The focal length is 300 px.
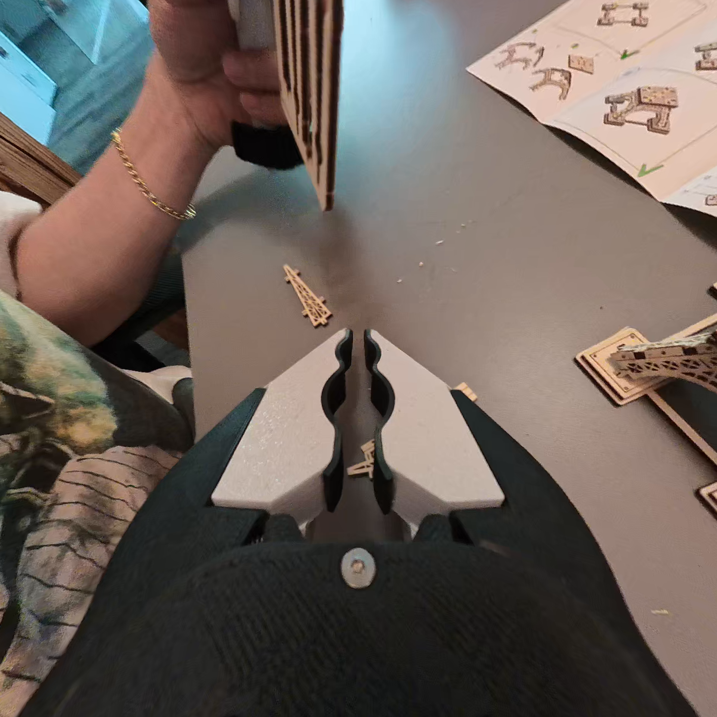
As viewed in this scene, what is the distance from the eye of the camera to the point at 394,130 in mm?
230

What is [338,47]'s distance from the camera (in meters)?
0.069

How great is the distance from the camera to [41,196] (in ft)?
1.780

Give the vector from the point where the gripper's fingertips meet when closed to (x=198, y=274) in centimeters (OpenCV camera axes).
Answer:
(-13.0, -5.4, 9.3)

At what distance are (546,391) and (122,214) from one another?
302mm

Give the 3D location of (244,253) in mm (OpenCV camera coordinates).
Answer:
(-89, -83, 236)

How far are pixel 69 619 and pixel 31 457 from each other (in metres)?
0.088

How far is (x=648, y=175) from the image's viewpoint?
0.149 meters

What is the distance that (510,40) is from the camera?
22.3 cm

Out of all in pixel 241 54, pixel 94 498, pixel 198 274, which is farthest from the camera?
pixel 198 274

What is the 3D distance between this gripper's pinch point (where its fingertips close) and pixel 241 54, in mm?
159

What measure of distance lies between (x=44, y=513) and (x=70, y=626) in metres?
0.059

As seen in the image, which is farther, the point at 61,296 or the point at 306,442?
the point at 61,296

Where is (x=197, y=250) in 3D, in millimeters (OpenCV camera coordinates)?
(-138, -93, 259)

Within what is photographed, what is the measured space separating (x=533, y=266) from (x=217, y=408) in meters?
0.199

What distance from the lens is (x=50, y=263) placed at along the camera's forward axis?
0.786 feet

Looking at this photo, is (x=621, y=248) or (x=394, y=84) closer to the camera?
(x=621, y=248)

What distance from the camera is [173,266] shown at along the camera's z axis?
32.5 cm

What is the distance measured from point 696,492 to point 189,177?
327 millimetres

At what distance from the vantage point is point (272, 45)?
159mm

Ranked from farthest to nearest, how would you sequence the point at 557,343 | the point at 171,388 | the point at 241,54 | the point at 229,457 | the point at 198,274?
the point at 171,388 > the point at 198,274 > the point at 241,54 > the point at 557,343 > the point at 229,457

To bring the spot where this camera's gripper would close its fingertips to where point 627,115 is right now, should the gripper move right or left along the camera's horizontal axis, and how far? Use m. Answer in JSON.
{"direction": "right", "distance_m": 0.143}

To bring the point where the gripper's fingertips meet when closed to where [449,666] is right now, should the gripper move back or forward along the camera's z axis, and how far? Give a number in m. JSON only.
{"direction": "back", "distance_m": 0.113}

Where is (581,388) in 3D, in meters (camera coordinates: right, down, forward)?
(0.095, 0.013, 0.129)

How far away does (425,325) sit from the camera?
16.3 centimetres

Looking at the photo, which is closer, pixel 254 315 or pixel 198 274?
pixel 254 315

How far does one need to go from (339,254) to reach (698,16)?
247 millimetres
